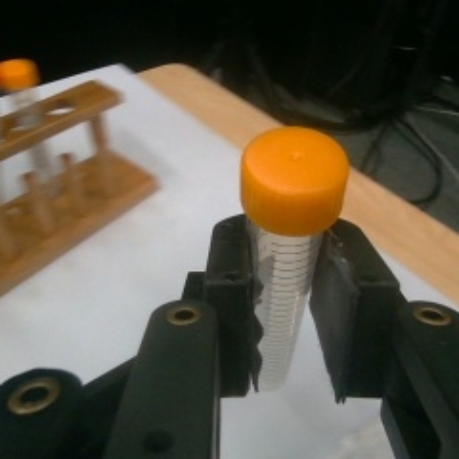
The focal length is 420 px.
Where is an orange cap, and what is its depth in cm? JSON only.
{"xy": [295, 167], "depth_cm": 6.4}
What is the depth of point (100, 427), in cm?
6.3
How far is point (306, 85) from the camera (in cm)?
151.2
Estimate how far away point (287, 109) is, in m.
1.571
